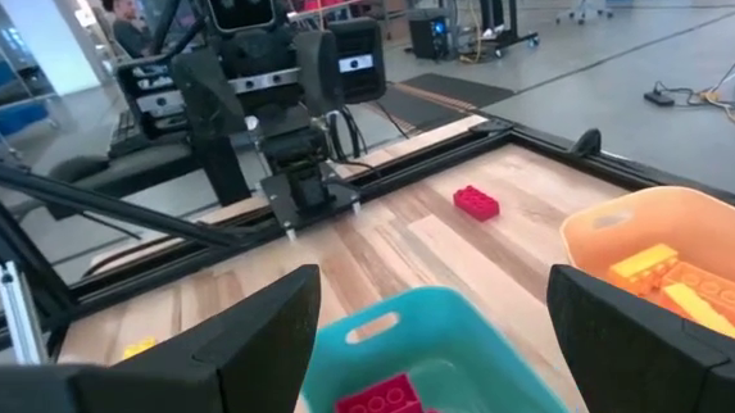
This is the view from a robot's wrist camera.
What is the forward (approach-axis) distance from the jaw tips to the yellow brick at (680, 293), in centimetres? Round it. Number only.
20

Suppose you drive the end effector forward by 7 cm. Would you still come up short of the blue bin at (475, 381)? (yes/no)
yes

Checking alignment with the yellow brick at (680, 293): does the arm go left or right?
right

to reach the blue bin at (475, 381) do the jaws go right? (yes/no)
yes

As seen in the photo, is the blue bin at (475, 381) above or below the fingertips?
below

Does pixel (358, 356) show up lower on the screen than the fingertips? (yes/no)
yes

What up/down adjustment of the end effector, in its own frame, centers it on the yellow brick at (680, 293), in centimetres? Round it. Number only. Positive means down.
13

